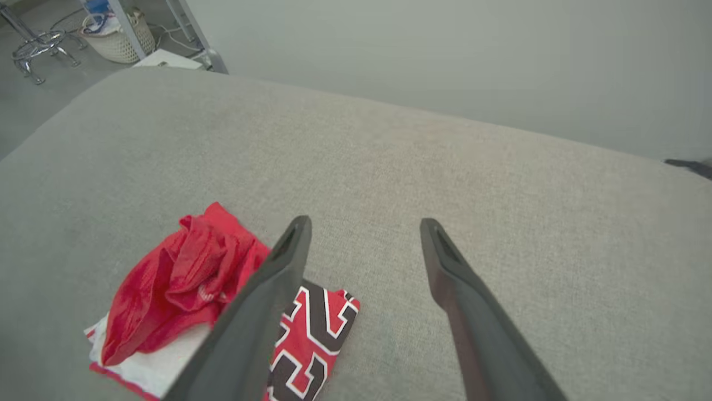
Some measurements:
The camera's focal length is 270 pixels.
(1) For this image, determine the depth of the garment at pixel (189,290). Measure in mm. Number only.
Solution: 210
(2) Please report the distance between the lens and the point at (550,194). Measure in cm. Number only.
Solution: 29.7
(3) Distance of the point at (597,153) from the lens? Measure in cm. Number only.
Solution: 33.4
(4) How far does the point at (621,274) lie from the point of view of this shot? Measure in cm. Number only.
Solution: 24.6
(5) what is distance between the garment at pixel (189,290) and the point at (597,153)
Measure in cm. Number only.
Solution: 46.9
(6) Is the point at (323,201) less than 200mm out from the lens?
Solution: No.
